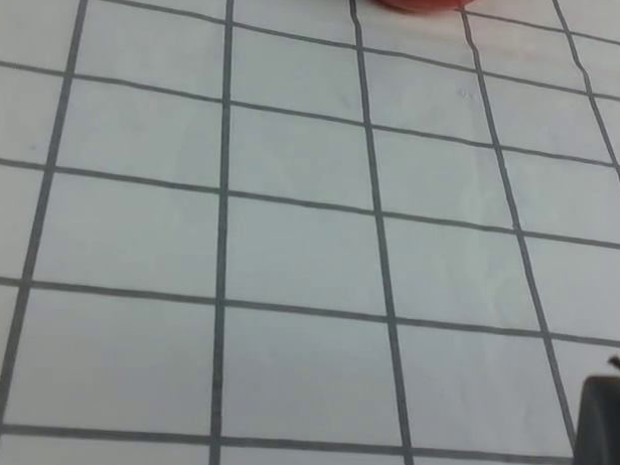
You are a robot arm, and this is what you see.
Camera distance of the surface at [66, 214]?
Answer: 245 millimeters
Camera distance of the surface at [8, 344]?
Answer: 216 millimeters
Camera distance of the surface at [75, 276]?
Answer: 234 millimeters
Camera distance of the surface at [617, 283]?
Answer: 286 millimeters
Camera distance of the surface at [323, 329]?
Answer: 243 millimeters
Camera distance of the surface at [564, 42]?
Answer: 374 millimeters
